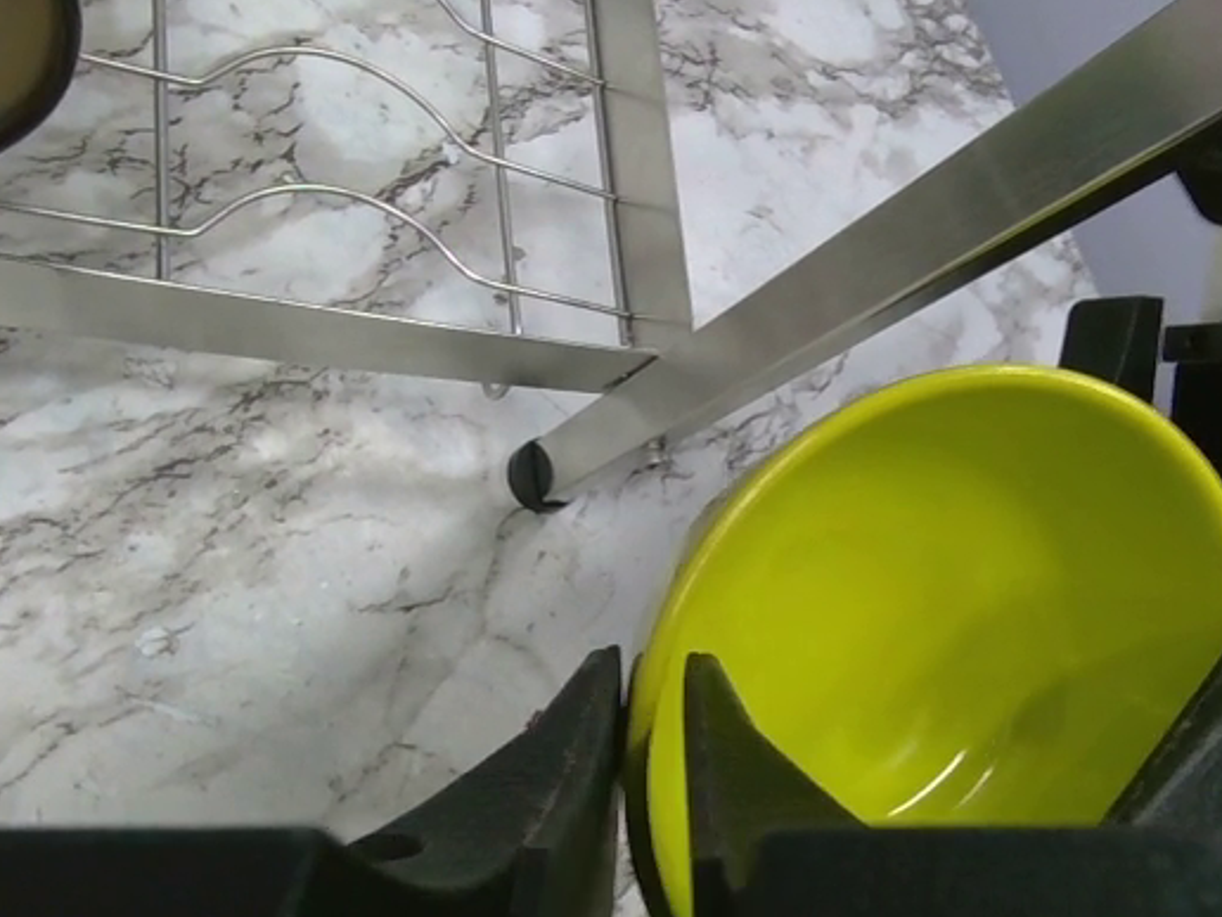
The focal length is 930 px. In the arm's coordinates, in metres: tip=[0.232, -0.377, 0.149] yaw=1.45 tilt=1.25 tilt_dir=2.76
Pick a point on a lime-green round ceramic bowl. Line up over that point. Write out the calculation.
Lime-green round ceramic bowl: at (950, 617)
Where the gripper would land: (371, 739)
Gap right in the picture ≈ 0.064 m
Gap up in the picture ≈ 0.016 m
Picture right, in the arm's axes = (cos(yaw), sin(yaw)) = (cos(1.45), sin(1.45)) = (0.121, 0.993)
Picture up, in the arm's axes = (-sin(yaw), cos(yaw)) = (-0.993, 0.121)
Move = gap right × picture right + gap up × picture up = 0.064 × (0.121, 0.993) + 0.016 × (-0.993, 0.121) = (-0.008, 0.065) m
Target = tip + move = (0.232, -0.377) + (-0.008, 0.065) = (0.224, -0.312) m
Length of the move = √((-0.008)² + 0.065²) = 0.065 m
Lined up already (within 0.02 m)? 0.065 ≥ 0.02, so no
